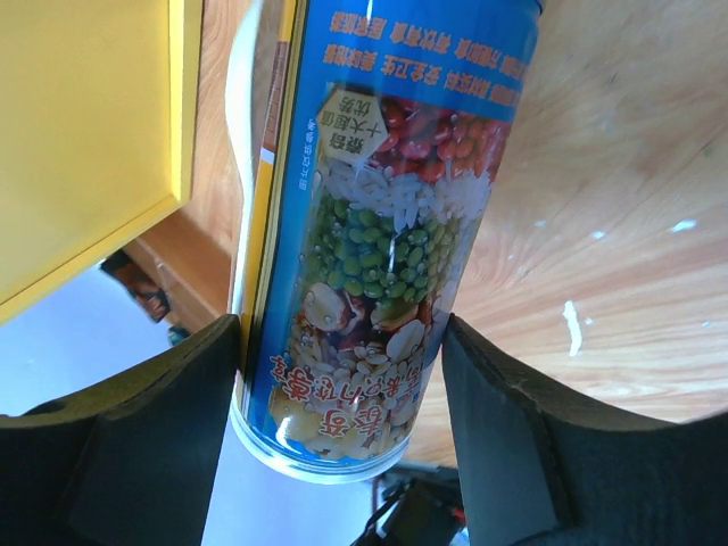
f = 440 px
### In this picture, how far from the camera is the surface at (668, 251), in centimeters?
14.4 cm from the camera.

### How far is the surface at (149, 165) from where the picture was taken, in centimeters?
Roughly 31.6 cm from the viewpoint.

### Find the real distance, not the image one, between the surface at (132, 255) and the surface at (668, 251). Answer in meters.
~0.490 m

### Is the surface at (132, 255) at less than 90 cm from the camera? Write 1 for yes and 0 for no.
1

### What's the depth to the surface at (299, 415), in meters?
It's about 0.122 m away.

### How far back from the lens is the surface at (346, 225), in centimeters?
10.1 cm.

